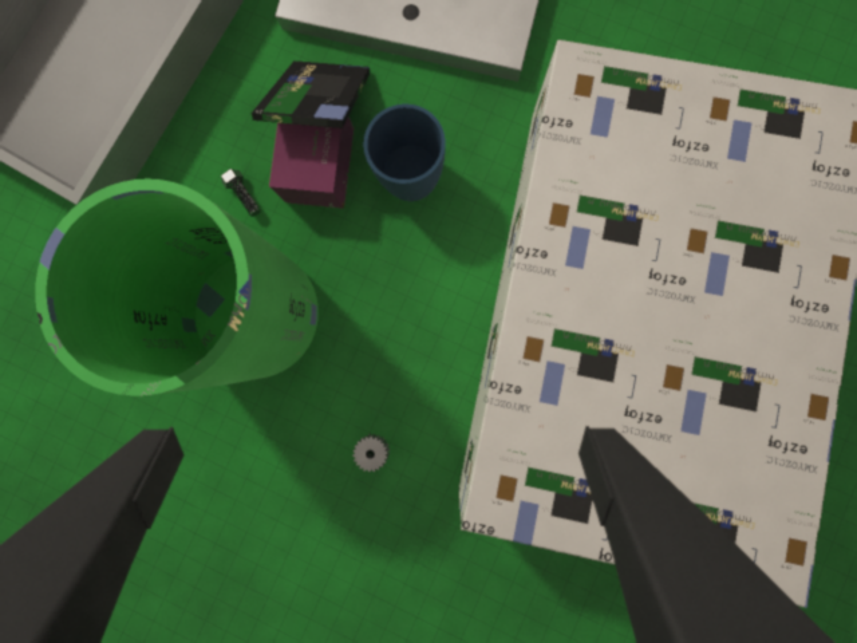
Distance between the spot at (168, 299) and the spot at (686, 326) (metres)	0.291
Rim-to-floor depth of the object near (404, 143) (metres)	0.043
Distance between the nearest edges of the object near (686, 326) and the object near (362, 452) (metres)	0.048
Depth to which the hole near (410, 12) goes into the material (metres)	0.009
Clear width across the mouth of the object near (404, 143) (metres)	0.043
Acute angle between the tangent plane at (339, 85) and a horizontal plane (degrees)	40
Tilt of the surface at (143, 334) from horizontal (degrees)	89
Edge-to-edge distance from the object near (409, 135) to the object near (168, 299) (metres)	0.072
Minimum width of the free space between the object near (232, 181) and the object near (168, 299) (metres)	0.021
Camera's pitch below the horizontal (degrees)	85
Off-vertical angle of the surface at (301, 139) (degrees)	90
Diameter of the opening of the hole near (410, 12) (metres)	0.012
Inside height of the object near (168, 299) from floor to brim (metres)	0.124
